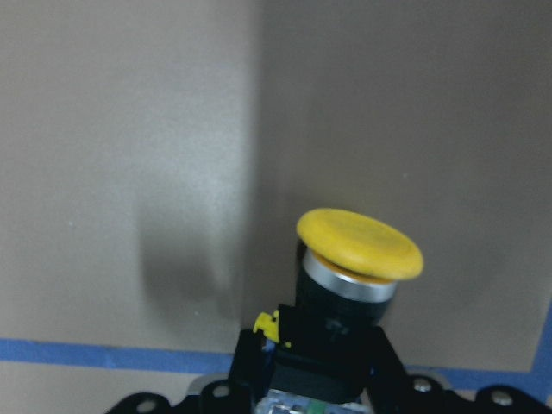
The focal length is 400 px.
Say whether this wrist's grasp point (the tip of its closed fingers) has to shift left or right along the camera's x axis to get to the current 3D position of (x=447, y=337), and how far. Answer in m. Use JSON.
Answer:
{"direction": "right", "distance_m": 0.053}

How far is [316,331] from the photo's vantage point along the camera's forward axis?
4.92 inches

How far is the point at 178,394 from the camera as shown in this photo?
16.0 centimetres

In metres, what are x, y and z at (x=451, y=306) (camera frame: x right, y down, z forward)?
(0.066, 0.037, 0.152)

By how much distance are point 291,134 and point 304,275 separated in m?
0.05

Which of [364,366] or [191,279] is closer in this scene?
[364,366]

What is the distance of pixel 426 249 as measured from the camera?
0.479ft

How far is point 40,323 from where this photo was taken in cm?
15.0

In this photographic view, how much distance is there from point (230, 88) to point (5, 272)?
0.10m

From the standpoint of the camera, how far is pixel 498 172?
0.14m

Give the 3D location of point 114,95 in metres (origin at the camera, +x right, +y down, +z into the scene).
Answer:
(-0.053, -0.036, 0.128)

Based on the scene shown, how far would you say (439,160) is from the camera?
137mm

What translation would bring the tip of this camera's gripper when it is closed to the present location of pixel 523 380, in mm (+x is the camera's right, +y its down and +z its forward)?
(87, 13, 2)

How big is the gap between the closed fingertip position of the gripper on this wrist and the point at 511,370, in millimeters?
82

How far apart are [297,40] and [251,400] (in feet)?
0.35

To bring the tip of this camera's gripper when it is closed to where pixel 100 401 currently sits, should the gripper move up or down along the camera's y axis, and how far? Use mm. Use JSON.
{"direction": "down", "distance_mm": 20}

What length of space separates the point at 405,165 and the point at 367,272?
0.05 metres

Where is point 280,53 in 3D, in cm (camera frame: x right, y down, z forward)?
(0.1, -4.9, 12.6)

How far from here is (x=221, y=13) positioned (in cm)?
12.2

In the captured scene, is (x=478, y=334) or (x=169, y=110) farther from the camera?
(x=478, y=334)

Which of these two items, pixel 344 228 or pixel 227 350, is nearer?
pixel 344 228

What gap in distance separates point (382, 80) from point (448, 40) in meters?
0.02

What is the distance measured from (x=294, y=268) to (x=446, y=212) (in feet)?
0.19

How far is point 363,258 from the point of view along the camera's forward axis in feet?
0.36

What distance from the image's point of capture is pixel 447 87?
0.13m
